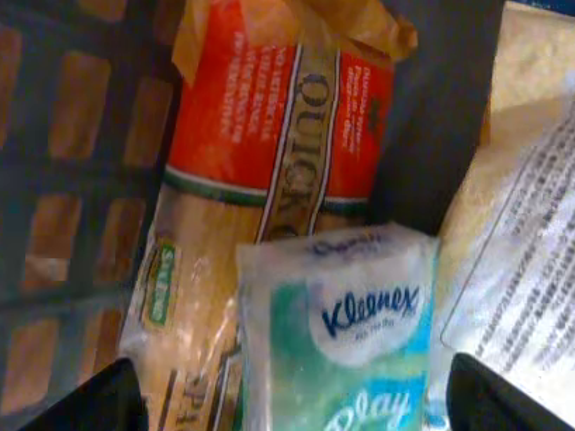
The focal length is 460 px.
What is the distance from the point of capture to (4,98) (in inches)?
4.16

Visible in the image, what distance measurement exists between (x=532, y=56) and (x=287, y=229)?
0.286 feet

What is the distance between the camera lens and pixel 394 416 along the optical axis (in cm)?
12.6

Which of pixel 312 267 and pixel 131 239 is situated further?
pixel 131 239

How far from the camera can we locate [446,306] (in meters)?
0.139

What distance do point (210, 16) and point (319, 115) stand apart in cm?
4.2

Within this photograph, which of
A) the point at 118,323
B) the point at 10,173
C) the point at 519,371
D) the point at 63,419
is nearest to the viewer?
the point at 63,419

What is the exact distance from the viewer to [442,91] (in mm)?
163

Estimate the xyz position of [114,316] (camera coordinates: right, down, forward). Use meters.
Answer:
(-0.058, 0.034, 0.153)

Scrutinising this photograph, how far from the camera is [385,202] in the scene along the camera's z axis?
171 millimetres

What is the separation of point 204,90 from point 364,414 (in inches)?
3.93

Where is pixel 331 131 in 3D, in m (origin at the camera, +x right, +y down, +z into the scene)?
(0.014, -0.027, 0.144)

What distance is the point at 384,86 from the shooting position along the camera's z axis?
0.161m

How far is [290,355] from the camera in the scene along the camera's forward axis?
115 millimetres

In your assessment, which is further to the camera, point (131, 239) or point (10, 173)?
point (131, 239)

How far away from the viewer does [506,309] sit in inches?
5.19

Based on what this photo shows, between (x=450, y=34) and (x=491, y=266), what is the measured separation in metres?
0.084

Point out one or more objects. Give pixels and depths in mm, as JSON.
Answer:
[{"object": "green-and-white Kleenex tissue pack", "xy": [331, 347], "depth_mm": 115}, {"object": "orange spaghetti pack", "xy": [267, 122], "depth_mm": 133}]
